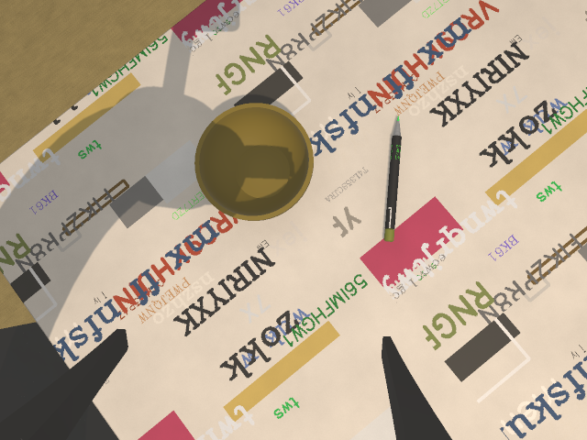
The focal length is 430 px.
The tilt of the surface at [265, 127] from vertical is 36 degrees.
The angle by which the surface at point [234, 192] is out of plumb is 43 degrees.
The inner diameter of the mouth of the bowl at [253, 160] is 3 inches.
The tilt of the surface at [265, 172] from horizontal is 0 degrees.
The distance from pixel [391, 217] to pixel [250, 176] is 5 inches.
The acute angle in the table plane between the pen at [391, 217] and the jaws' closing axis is 86 degrees.
